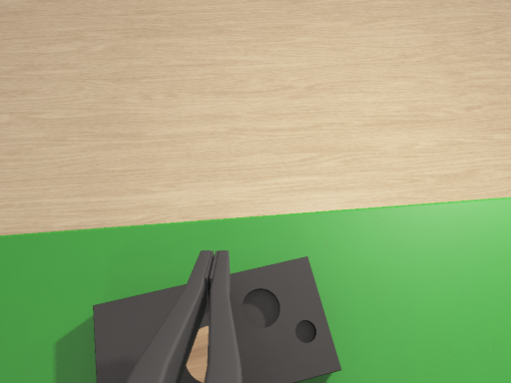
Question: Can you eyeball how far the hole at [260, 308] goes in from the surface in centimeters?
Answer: ~0.6 cm.

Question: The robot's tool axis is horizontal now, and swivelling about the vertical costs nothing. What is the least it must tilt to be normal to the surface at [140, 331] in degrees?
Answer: ~90 deg.

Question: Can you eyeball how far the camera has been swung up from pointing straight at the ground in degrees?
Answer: ~24 deg.

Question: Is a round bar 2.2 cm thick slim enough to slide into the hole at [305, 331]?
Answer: No.

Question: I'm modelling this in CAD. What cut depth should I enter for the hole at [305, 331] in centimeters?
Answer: ~0.6 cm.

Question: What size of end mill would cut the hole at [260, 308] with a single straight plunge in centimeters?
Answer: ~2.0 cm.

